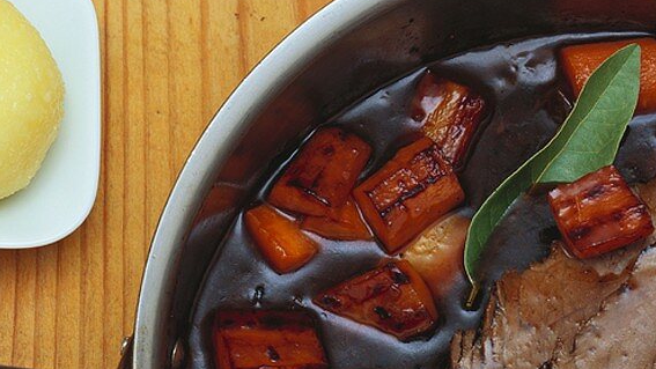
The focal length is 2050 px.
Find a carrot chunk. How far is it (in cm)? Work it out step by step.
Pixel: (384, 300)
Edge pixels: (316, 295), (436, 307)
Size in pixels = sqrt((436 - 316)**2 + (307 - 295)**2) = 121 px
Actual size ~ 3.5 cm
Depth = focal length * actual size / size in pixels = 2050 * 3.5 / 121 = 59.3 cm
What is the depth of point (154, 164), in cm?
63.5
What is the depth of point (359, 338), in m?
0.59
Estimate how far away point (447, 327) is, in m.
0.59
